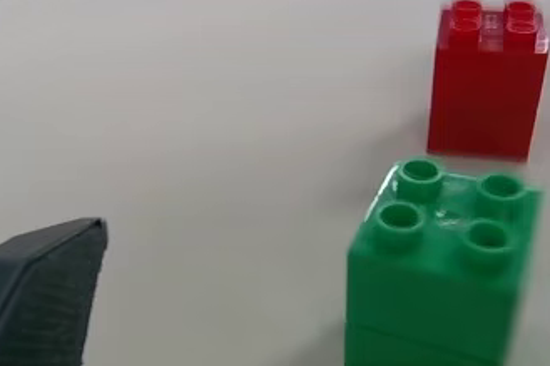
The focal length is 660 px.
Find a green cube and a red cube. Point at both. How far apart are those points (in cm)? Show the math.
Green cube: pixel (440, 286), depth ≈ 12.0 cm
Red cube: pixel (488, 77), depth ≈ 19.8 cm
Gap in the image plane ≈ 6.2 cm
Depth gap = 19.8 − 12.0 = 7.8 cm
Total distance = √(gap in the image plane² + depth gap²) = √(6.2² + 7.8²) = 10.0 cm
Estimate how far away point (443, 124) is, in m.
0.211
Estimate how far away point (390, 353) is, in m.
0.135
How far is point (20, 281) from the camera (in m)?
0.072
